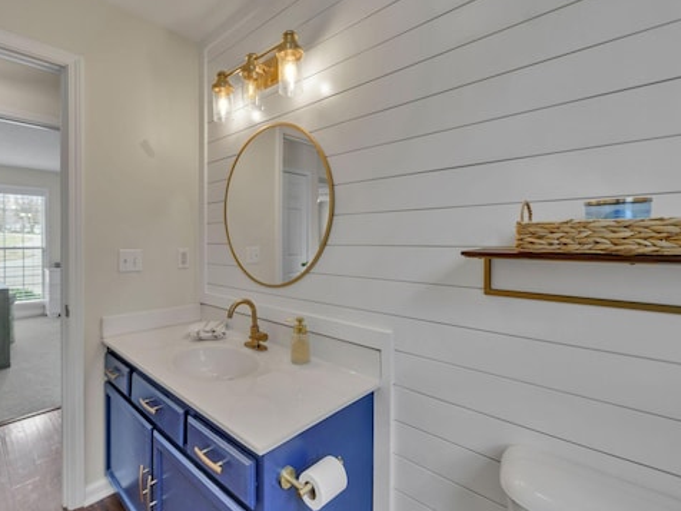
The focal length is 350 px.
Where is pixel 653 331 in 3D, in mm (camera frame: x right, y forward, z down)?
(658, 834, 160)

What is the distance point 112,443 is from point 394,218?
1690mm

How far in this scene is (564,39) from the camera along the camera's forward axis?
0.90 m

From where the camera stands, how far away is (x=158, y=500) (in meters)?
1.25

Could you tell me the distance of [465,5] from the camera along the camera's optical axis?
1030 mm

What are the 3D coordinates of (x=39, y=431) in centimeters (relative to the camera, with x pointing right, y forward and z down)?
(-198, 212, 115)

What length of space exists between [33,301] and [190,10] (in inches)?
229

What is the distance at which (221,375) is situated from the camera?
1520 mm

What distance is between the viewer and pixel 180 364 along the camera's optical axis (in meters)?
1.45

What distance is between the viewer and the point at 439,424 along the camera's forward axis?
1128 millimetres

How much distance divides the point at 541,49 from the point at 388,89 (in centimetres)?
44

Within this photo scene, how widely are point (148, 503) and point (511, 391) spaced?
4.47ft

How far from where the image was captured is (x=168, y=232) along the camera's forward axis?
6.10ft

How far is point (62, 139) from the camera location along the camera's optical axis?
152 cm

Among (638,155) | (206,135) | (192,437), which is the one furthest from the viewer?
(206,135)

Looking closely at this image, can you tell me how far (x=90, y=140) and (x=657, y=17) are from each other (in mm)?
2002

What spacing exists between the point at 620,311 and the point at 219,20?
205cm

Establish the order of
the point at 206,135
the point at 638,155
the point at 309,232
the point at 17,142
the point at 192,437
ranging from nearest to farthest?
the point at 638,155 → the point at 192,437 → the point at 309,232 → the point at 206,135 → the point at 17,142

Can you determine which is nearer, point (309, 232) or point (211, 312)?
point (309, 232)

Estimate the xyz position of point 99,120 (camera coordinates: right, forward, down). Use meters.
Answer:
(-1.18, 1.55, -0.65)

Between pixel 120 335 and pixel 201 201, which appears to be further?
pixel 201 201

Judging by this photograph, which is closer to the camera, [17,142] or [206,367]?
[206,367]

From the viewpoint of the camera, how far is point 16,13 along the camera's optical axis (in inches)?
51.2
